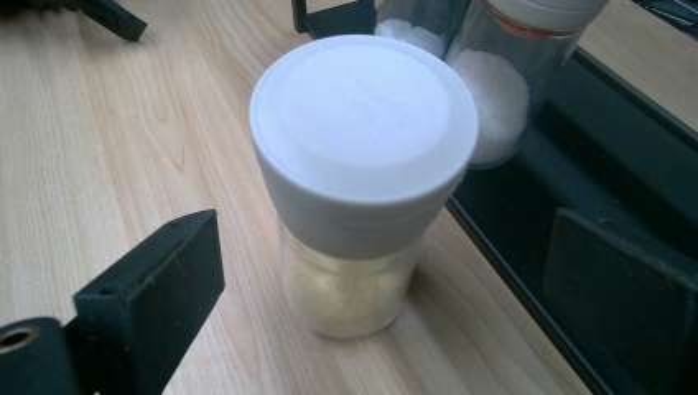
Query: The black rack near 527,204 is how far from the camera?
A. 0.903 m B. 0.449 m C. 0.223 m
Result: C.
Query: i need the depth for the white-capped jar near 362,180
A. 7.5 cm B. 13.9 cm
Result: A.
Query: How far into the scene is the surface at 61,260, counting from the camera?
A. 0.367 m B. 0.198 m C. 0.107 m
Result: B.
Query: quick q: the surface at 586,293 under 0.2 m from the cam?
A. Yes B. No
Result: A.
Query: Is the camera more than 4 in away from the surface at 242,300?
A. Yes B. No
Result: A.
